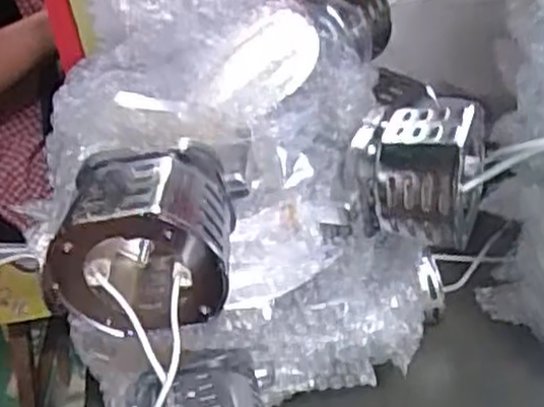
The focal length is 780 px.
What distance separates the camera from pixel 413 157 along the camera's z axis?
1.034 feet

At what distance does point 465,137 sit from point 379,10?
0.143 metres

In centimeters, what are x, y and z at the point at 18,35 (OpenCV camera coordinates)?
(-29.4, -19.5, 93.1)

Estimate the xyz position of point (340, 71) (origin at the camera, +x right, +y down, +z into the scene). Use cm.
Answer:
(3.2, -6.2, 37.3)

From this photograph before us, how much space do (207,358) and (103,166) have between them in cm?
10.3

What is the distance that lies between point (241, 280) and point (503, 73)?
0.651ft

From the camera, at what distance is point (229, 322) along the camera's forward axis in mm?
311

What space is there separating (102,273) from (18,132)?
83.2 centimetres

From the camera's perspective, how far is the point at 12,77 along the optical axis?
1.000 meters

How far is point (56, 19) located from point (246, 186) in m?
0.347

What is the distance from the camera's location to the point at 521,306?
16.38 inches

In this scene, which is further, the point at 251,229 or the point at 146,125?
the point at 251,229

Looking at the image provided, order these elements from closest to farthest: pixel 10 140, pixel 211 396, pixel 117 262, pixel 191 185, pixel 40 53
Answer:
1. pixel 191 185
2. pixel 117 262
3. pixel 211 396
4. pixel 40 53
5. pixel 10 140

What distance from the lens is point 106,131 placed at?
30.1cm

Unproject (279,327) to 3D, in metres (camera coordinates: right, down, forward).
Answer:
(0.003, 0.053, 0.331)

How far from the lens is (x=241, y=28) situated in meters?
0.325

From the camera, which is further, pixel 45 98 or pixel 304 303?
pixel 45 98

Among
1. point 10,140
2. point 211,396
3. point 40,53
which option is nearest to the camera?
point 211,396

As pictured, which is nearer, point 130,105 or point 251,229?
point 130,105

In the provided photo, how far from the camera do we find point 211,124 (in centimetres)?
28.2

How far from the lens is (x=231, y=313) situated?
308 mm

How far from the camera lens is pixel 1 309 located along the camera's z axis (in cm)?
104.8

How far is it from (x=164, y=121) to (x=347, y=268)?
0.106m
